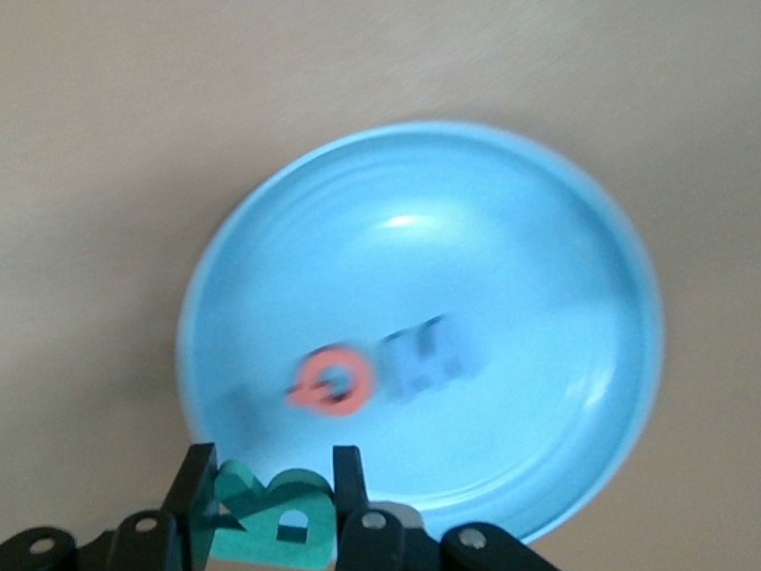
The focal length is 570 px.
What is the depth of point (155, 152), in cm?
24.8
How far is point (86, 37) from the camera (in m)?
0.240
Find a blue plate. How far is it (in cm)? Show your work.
Location: (430, 297)
Opposite edges: (208, 247), (654, 395)
Size in pixels = sqrt((654 - 208)^2 + (395 - 247)^2) = 470 px
Actual size ≈ 19.5 cm
Distance = focal length * actual size / size in pixels = 570 * 19.5 / 470 = 23.6 cm
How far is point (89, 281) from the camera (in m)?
0.260
